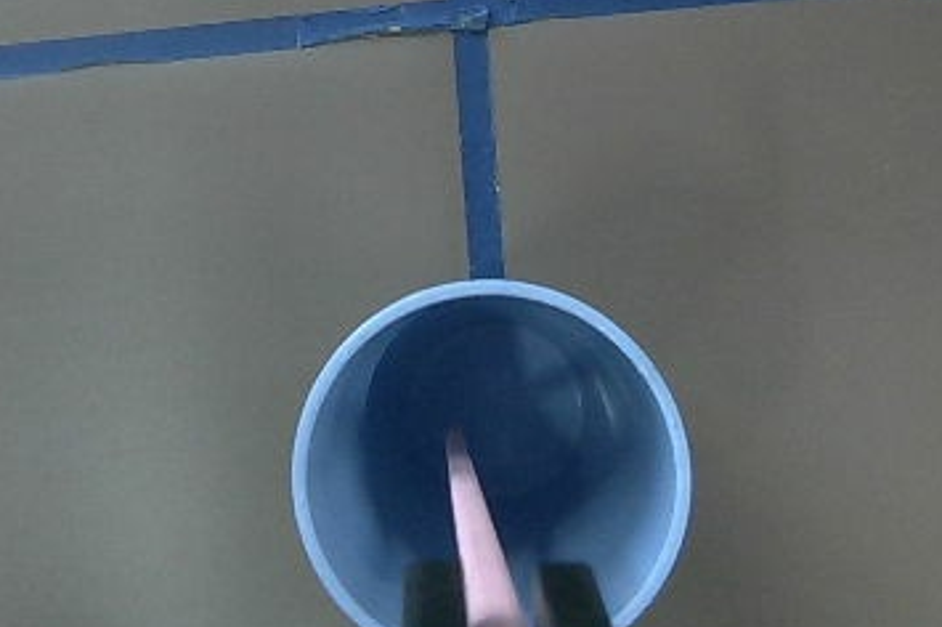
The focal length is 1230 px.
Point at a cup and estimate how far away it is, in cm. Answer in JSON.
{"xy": [563, 407], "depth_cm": 34.3}
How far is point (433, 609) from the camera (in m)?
0.144
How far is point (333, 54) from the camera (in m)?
0.359
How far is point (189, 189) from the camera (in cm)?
36.2
